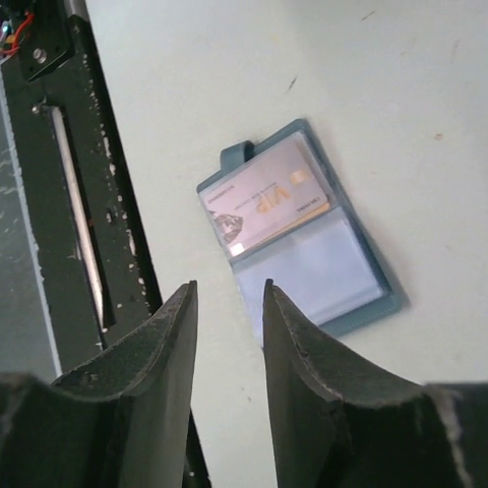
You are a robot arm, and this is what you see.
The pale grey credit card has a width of 6 cm.
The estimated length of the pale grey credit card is 9 cm.
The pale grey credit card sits 33 cm from the camera.
